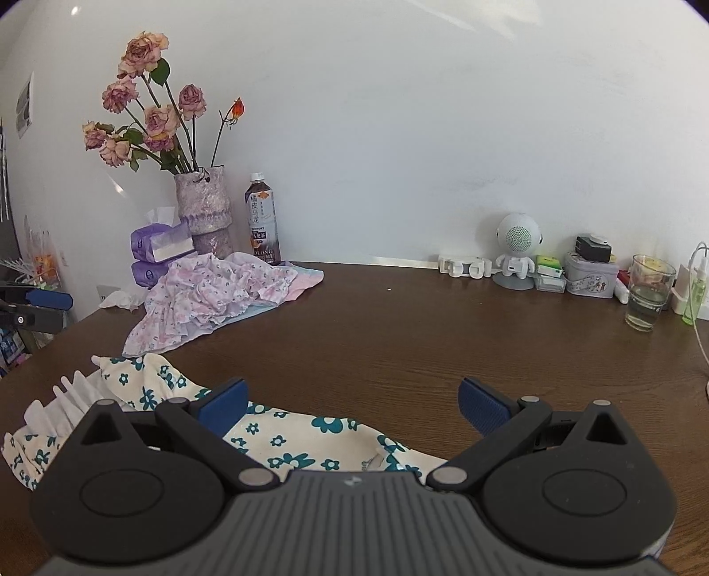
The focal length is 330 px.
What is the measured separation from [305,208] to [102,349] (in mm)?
507

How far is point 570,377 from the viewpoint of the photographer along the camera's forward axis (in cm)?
32.8

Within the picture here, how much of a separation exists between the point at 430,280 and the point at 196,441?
0.571m

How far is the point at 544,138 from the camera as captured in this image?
0.490 meters

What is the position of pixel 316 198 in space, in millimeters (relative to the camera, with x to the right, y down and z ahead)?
(-83, -220, 691)

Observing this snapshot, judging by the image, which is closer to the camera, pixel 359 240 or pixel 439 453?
pixel 439 453

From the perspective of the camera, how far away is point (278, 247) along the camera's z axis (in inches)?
28.79

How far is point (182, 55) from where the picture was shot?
0.616m

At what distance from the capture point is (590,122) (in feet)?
1.435

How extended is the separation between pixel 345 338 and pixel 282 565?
0.413 meters

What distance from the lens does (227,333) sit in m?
0.474

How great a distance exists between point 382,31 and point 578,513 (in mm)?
722

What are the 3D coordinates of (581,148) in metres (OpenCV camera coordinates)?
(0.428, -0.286, 0.468)

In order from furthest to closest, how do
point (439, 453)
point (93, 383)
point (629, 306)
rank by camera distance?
point (629, 306), point (93, 383), point (439, 453)

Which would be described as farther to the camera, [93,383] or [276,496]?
[93,383]

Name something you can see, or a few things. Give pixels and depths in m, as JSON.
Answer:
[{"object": "white cap", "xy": [257, 177], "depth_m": 0.656}]

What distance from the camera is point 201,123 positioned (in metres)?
0.693

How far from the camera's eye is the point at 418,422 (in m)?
0.301
